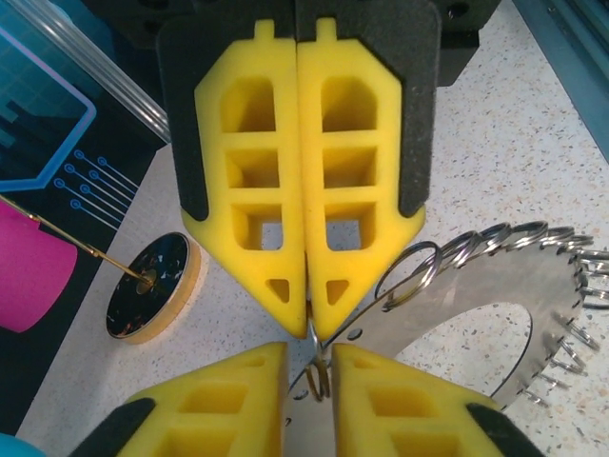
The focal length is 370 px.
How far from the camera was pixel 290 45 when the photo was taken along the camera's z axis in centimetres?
6.8

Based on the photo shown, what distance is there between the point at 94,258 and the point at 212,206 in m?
0.677

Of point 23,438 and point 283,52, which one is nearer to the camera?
point 283,52

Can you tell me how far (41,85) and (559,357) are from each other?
0.827 m

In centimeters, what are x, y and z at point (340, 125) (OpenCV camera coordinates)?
(0.8, -2.3, 8.5)

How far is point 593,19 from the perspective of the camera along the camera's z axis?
0.334m

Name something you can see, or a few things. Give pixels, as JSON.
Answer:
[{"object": "keyring", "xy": [519, 286]}]

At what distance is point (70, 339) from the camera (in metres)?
0.558

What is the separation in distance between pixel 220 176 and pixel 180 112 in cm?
1.4

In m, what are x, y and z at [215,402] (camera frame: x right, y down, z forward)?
(-0.018, 0.034, 0.073)

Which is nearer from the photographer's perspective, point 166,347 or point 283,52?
point 283,52

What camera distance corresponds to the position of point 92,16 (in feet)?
2.226

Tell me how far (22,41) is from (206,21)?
804mm

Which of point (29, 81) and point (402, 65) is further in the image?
point (29, 81)

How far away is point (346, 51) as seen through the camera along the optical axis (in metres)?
0.067

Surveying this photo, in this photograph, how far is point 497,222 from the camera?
0.274m

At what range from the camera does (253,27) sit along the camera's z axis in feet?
0.221

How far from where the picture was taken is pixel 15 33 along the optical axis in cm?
64.1
